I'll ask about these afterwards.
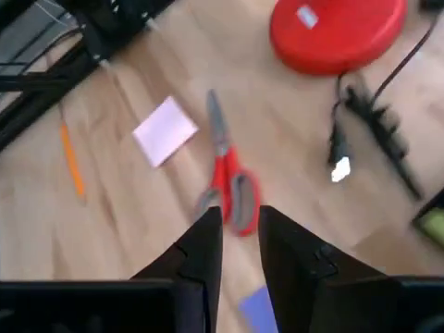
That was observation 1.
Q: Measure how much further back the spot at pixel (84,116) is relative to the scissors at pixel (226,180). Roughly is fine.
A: ~158 mm
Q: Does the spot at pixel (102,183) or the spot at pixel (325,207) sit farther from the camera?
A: the spot at pixel (102,183)
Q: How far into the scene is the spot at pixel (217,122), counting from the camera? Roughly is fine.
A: ~380 mm
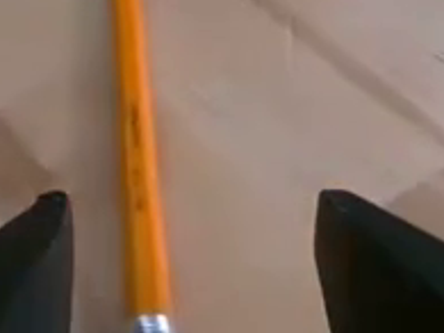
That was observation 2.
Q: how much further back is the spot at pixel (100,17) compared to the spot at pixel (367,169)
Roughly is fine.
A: ~28 mm
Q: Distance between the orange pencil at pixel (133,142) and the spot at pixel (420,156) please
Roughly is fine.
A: ~58 mm
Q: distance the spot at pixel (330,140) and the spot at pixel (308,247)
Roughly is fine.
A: ~28 mm
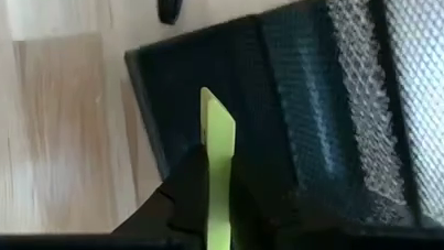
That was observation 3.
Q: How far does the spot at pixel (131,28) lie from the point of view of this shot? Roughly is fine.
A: ~160 mm
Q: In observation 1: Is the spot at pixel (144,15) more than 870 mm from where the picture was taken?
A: nope
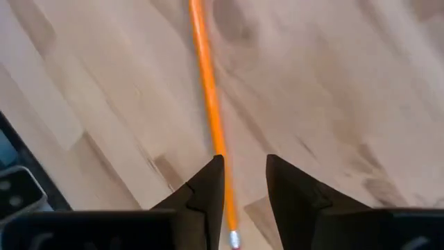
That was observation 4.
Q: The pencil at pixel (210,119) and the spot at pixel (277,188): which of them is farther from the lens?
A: the pencil at pixel (210,119)
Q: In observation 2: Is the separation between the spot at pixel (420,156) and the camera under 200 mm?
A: yep
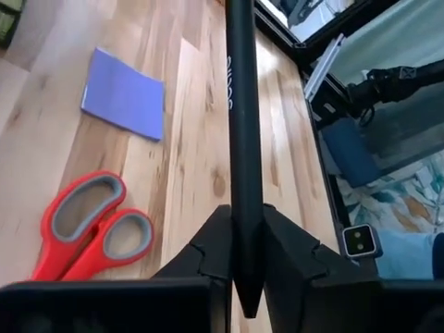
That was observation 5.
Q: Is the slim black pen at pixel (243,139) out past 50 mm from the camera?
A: yep
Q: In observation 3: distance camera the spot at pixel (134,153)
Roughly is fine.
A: ~171 mm
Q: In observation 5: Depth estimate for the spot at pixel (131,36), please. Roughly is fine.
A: ~326 mm
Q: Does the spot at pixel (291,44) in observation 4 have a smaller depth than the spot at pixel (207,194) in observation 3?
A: nope
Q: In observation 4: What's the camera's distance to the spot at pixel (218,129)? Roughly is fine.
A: ~144 mm
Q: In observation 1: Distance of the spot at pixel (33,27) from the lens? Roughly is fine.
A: ~689 mm
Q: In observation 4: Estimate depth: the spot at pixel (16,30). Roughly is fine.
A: ~193 mm
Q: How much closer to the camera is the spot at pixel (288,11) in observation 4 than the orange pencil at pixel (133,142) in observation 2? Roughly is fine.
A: 35 mm
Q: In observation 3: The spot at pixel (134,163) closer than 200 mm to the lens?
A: yep
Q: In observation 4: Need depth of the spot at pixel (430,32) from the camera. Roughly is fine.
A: ~96 mm
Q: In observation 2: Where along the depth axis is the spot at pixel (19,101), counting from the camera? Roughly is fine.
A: ~159 mm
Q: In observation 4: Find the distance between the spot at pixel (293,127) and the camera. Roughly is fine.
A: ~128 mm
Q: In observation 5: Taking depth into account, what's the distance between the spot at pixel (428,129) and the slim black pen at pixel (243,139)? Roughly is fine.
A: ~2164 mm
